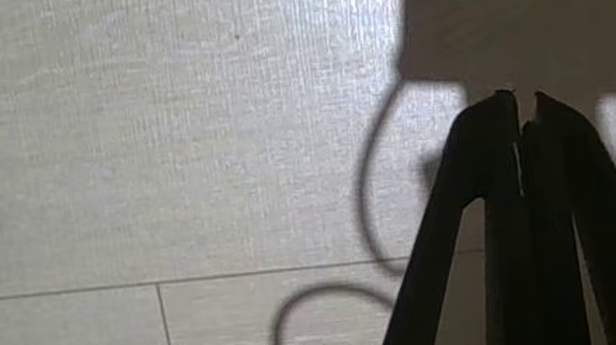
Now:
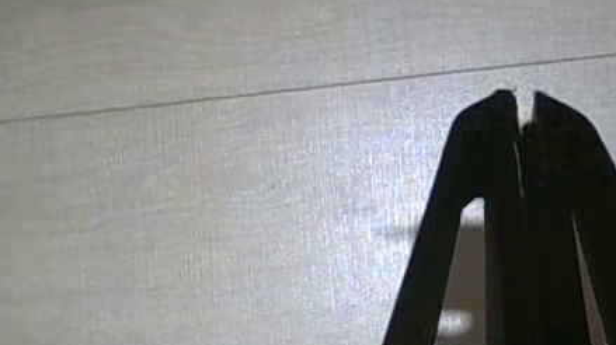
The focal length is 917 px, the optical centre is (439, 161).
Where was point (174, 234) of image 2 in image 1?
[124, 95]
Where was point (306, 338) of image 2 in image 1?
[286, 211]
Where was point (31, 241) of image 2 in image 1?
out of view
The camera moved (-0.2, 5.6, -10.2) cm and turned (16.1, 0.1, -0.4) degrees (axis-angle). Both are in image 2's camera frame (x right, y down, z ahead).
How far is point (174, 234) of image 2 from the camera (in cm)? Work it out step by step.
In image 1: (124, 95)
Lens distortion: small
Without the rotation = (124, 95) rotated by (-16.1, -0.1, 0.4) degrees = (116, 353)
Shift in y = 353 - 234 = 119 px
Pixels from centre = 353 - 161 = 192 px
Depth = (focal length × move down - pixels from centre × move ahead) / shift = (917 × 5.6 - 192 × (-10.2)) / 119 = (5135.2 - (-1958.4)) / 119 = 7093.6 / 119 = 59.6 cm
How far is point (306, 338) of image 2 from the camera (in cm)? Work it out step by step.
In image 1: (286, 211)
Lens distortion: small
Without the rotation = (286, 211) rotated by (-16.1, -0.1, 0.4) degrees = (274, 480)
Shift in y = 480 - 338 = 142 px
Pixels from centre = 480 - 161 = 319 px
Depth = (focal length × move down - pixels from centre × move ahead) / shift = (917 × 5.6 - 319 × (-10.2)) / 142 = (5135.2 - (-3253.8)) / 142 = 8389 / 142 = 59.1 cm
